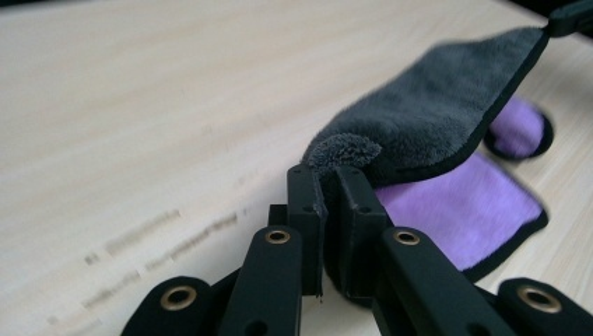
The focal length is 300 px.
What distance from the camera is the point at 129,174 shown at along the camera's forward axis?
214mm

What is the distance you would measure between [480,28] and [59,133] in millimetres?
536

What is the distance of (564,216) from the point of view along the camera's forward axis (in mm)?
242

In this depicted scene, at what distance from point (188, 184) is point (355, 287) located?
6.44 inches

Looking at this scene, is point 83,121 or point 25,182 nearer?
point 25,182

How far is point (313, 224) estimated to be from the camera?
8.1cm

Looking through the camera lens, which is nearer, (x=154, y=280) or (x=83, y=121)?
(x=154, y=280)

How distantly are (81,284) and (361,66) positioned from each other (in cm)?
31.3

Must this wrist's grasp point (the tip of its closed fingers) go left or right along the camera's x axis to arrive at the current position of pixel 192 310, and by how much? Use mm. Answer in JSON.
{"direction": "left", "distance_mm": 28}

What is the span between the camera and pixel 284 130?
10.26 inches

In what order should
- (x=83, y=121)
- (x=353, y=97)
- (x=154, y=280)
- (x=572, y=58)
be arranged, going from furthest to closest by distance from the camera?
(x=572, y=58) → (x=353, y=97) → (x=83, y=121) → (x=154, y=280)

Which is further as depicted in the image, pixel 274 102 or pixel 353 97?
pixel 353 97

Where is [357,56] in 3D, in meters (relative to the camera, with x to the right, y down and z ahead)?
(0.070, -0.130, 0.352)

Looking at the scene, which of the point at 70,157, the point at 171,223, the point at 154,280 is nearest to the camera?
the point at 154,280

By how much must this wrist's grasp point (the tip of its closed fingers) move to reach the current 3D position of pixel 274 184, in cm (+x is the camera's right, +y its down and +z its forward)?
(-2.6, 0.4, 11.2)

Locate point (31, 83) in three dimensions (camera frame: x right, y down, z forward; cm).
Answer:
(-22.6, -7.2, 25.7)

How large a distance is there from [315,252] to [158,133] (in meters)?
0.201

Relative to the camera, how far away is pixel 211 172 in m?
0.223

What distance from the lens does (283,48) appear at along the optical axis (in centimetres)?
34.1

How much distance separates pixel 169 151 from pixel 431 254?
209 millimetres

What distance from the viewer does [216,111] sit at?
264 millimetres

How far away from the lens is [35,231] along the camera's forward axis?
181 mm

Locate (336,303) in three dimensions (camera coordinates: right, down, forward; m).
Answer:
(0.023, 0.080, 0.179)

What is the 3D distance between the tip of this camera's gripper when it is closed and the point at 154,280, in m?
0.122

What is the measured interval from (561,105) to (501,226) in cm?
23.0

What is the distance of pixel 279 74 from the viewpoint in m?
0.309

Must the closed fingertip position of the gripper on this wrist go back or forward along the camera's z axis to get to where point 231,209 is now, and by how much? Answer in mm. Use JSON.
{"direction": "forward", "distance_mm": 94}
